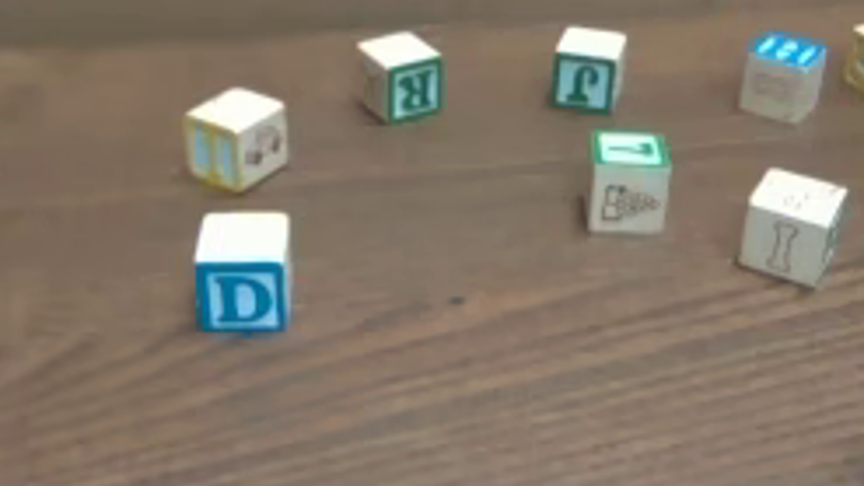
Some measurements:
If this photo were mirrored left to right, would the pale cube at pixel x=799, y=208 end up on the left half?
Yes
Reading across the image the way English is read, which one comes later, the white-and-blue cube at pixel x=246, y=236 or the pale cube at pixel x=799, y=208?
The pale cube
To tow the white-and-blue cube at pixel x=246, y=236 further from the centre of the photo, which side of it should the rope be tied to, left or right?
Left
